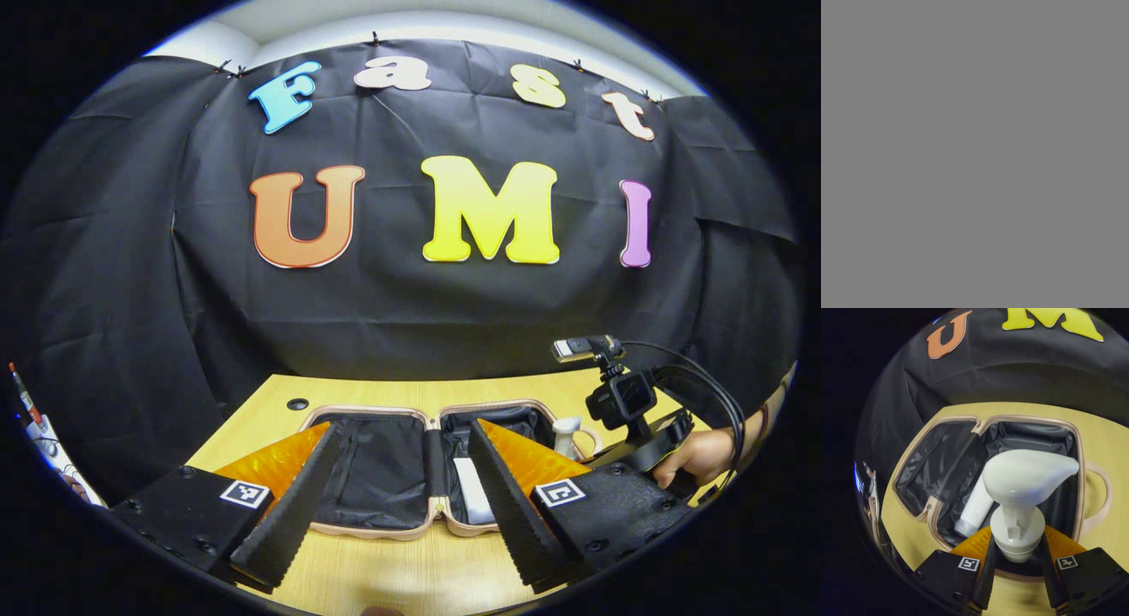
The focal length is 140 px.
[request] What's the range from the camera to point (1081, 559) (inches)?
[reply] 1.7 inches
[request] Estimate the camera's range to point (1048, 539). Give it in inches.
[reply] 3.2 inches
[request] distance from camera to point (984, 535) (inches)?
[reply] 4.2 inches
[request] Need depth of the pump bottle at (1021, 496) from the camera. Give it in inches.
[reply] 2.4 inches
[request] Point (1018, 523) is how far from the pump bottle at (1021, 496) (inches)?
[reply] 1.2 inches
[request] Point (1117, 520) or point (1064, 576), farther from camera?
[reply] point (1117, 520)
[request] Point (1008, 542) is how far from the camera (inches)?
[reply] 3.2 inches
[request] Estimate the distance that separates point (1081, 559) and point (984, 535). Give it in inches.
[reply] 3.2 inches
